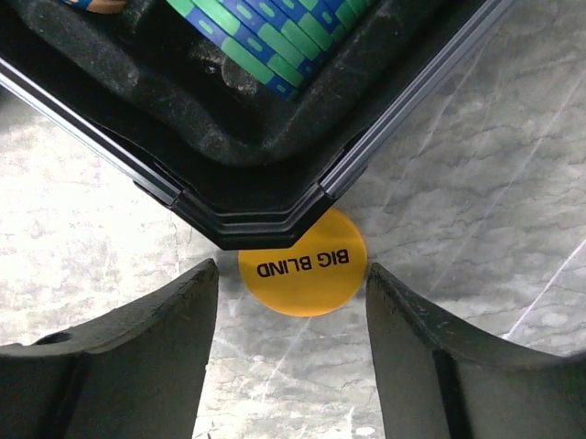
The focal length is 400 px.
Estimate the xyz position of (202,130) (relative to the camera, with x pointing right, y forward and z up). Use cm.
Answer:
(-2.1, 9.4, 2.1)

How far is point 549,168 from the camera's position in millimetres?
131

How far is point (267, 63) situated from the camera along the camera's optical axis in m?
0.08

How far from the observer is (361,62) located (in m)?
0.09

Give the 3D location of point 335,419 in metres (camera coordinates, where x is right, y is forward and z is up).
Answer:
(0.020, 0.183, -0.093)

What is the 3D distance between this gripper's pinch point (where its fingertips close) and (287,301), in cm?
1.5

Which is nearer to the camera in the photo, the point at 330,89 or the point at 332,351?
the point at 330,89

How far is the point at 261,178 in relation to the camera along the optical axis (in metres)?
0.10

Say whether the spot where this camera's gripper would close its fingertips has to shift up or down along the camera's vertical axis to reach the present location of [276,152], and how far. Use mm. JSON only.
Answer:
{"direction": "up", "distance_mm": 35}

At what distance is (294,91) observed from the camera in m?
0.09

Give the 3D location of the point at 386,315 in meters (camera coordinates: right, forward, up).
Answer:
(0.026, 0.107, -0.026)

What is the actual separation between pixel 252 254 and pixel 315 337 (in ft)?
0.15

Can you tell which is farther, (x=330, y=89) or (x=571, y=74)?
(x=571, y=74)

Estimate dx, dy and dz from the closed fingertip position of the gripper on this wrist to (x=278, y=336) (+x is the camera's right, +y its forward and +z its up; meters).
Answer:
(-0.006, 0.016, -0.030)

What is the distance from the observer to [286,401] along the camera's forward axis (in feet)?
0.59

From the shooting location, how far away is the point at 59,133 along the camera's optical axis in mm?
137

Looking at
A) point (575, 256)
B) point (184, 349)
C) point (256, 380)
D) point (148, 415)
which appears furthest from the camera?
point (256, 380)

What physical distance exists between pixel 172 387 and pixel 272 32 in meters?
0.09

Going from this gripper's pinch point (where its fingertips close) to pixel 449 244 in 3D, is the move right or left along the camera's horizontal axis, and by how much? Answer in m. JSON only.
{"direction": "right", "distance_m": 0.058}

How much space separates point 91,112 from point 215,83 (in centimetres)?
3.1

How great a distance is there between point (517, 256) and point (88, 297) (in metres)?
0.17

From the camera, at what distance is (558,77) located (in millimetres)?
120

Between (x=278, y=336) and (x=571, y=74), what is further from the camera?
(x=278, y=336)

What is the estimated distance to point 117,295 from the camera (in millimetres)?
162

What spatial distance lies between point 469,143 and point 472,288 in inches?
2.28

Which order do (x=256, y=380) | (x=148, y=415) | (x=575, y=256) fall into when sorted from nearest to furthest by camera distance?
1. (x=148, y=415)
2. (x=575, y=256)
3. (x=256, y=380)
